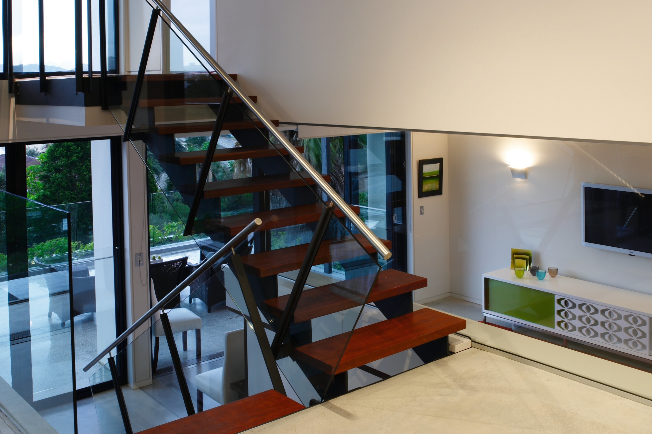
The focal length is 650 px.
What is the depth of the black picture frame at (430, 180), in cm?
449.6
